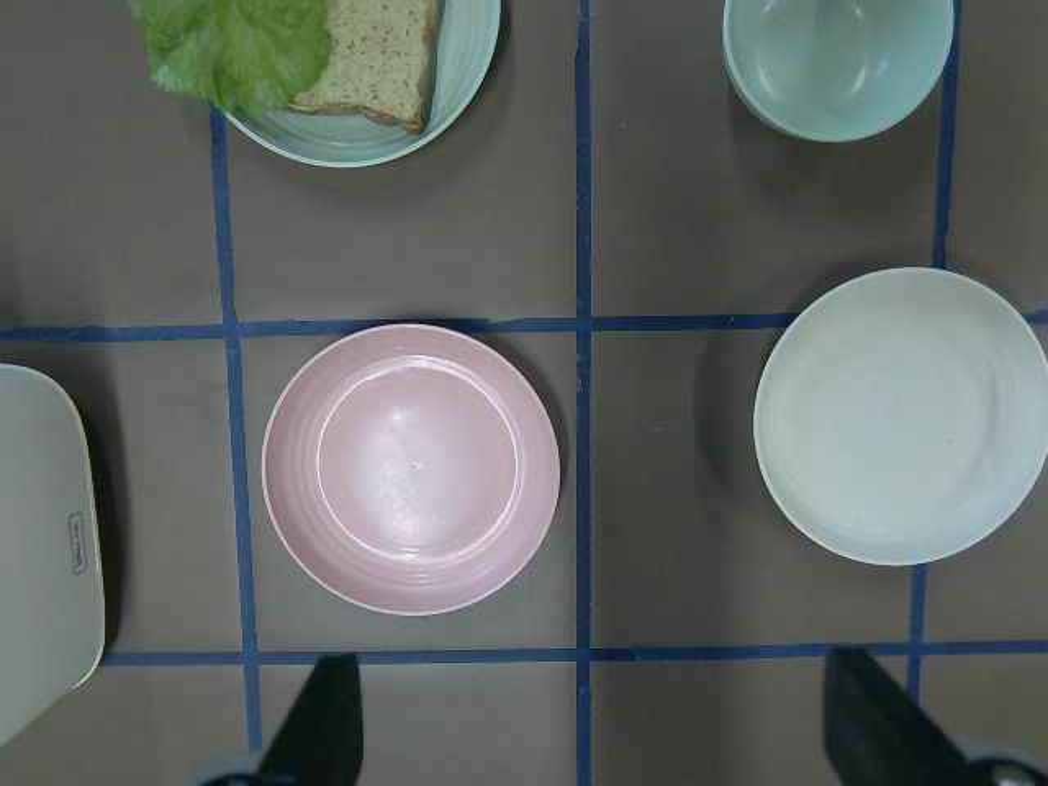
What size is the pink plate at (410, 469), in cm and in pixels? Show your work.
True size ~ 20.8 cm
Opposite edges: (262, 470), (560, 470)
Size in the image = 560 - 262 = 298 px
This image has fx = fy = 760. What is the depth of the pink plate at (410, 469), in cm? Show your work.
Distance = focal length * true size / size in the image = 760 * 20.8 / 298 = 53.0 cm
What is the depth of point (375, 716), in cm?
56.6
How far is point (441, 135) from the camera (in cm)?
50.9
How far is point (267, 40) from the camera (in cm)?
46.9
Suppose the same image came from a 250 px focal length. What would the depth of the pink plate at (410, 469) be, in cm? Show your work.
Distance = focal length * true size / size in the image = 250 * 20.8 / 298 = 17.4 cm
